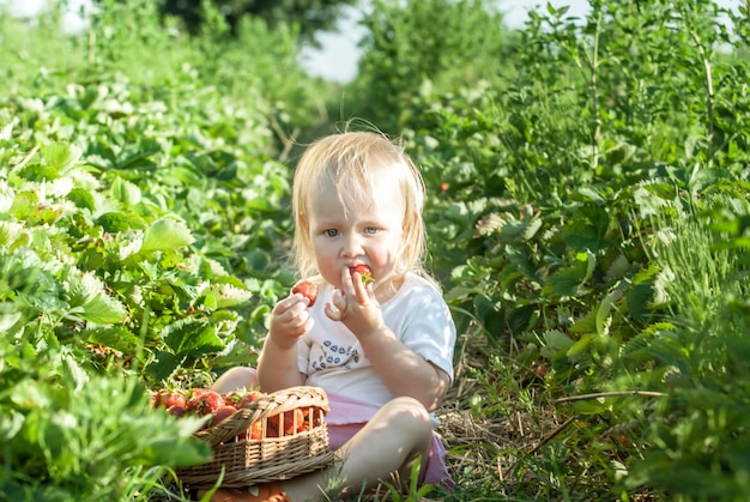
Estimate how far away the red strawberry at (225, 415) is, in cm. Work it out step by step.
Edges: (211, 424), (237, 408)
Real size ~ 6.2 cm
Size in the image = sqrt((237 - 211)**2 + (424 - 408)**2) = 31 px
Focal length ~ 940 px
Depth = focal length * real size / size in the image = 940 * 6.2 / 31 = 188.0 cm
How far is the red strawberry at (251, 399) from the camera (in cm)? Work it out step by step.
Edges: (237, 406), (262, 393)
Real size ~ 5.8 cm
Size in the image = sqrt((262 - 237)**2 + (406 - 393)**2) = 28 px
Depth = focal length * real size / size in the image = 940 * 5.8 / 28 = 194.7 cm
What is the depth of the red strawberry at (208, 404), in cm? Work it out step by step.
Edges: (187, 409), (222, 397)
Real size ~ 7.7 cm
Size in the image = sqrt((222 - 187)**2 + (409 - 397)**2) = 37 px
Depth = focal length * real size / size in the image = 940 * 7.7 / 37 = 195.6 cm
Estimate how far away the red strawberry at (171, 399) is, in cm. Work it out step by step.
Edges: (152, 398), (186, 400)
Real size ~ 7.2 cm
Size in the image = sqrt((186 - 152)**2 + (400 - 398)**2) = 34 px
Depth = focal length * real size / size in the image = 940 * 7.2 / 34 = 199.1 cm
